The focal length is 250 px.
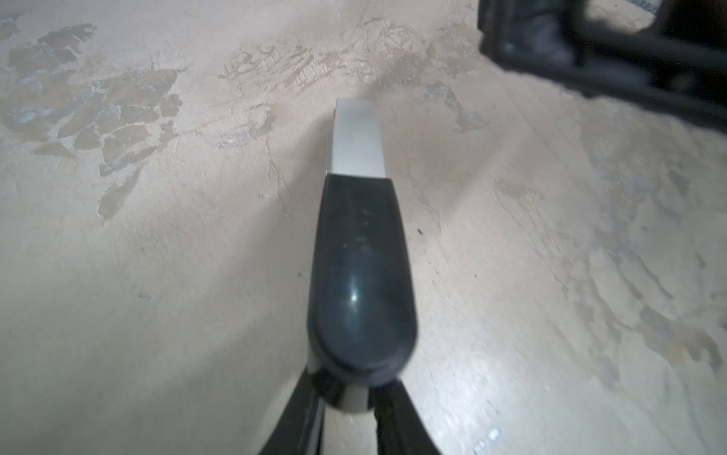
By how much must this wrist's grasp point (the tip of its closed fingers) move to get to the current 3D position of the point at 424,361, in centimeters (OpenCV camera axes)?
(4.0, 1.7, 3.7)

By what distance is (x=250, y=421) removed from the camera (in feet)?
0.38

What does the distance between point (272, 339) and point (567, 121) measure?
0.894 ft

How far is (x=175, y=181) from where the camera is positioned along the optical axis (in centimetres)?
15.8

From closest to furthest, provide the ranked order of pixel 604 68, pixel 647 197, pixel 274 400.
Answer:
pixel 604 68 < pixel 274 400 < pixel 647 197

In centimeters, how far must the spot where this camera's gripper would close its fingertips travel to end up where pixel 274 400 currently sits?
5.1

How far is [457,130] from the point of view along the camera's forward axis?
197mm

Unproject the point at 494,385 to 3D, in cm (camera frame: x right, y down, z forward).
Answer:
(7.5, 7.9, 13.0)

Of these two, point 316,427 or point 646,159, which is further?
point 646,159

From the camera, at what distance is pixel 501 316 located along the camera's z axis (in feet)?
0.47

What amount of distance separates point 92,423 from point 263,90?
0.20 m

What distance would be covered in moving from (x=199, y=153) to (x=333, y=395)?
162 millimetres

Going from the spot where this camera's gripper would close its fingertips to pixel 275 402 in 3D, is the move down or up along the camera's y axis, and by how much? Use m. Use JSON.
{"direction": "down", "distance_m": 0.029}

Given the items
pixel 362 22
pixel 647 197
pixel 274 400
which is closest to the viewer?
pixel 274 400

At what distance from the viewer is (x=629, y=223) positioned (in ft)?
0.58

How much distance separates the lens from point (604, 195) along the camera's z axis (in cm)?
18.5

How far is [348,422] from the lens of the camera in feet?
0.39

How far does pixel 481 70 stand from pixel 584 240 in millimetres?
155

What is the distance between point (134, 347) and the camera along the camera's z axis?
122 millimetres

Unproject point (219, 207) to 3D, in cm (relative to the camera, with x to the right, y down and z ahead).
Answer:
(-7.8, -0.7, 15.3)

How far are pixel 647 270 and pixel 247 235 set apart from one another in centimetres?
25.4

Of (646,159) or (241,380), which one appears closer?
(241,380)

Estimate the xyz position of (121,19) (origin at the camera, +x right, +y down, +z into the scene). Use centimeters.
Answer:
(-18.9, -15.6, 21.1)

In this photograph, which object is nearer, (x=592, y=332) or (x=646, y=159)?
(x=592, y=332)

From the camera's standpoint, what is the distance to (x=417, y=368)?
0.13 m

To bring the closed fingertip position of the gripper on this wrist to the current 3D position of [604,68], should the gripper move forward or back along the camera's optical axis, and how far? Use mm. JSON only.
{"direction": "back", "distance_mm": 46}

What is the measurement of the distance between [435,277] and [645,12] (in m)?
0.42
